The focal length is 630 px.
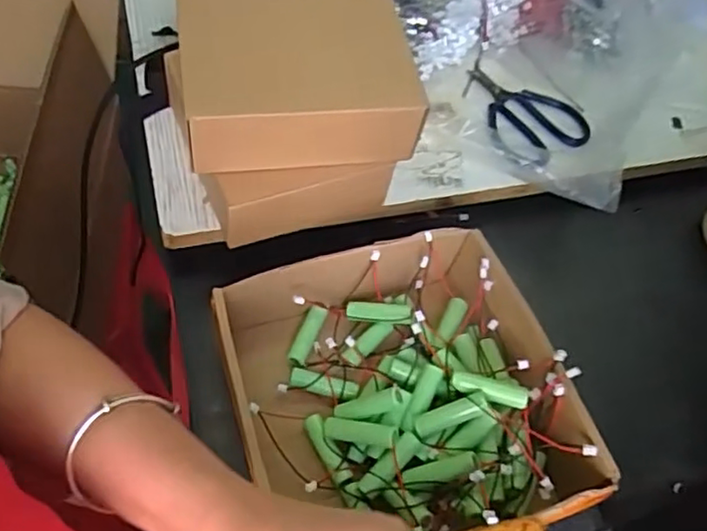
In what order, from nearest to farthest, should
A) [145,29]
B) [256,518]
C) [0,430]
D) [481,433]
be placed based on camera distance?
[256,518], [0,430], [481,433], [145,29]

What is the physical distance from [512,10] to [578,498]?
0.43 metres

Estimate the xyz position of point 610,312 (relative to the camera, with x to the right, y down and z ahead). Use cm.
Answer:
(20.9, 3.9, 53.8)

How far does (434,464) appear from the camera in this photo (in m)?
0.40

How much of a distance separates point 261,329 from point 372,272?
0.310 feet

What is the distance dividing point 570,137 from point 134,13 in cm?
42.5

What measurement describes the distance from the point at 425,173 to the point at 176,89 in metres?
0.22

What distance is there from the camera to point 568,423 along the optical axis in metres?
0.41

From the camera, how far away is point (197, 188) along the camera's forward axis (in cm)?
49.9

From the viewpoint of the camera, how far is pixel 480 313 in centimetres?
46.6

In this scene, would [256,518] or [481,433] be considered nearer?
[256,518]

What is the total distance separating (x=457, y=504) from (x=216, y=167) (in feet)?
0.89

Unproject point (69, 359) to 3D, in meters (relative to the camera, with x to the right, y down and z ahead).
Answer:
(-0.152, 0.051, 0.327)

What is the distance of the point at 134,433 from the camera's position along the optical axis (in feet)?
0.96

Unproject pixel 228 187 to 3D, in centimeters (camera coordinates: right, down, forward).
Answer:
(-9.1, -5.6, 45.3)

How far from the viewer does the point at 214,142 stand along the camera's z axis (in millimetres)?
420

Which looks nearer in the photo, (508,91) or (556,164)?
(556,164)

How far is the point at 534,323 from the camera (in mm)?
466

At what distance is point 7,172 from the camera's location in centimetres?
85.1

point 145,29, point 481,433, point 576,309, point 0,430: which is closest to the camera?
point 0,430

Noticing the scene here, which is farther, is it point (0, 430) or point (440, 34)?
point (440, 34)

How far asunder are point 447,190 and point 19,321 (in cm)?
34.3

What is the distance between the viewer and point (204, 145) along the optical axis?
420 mm
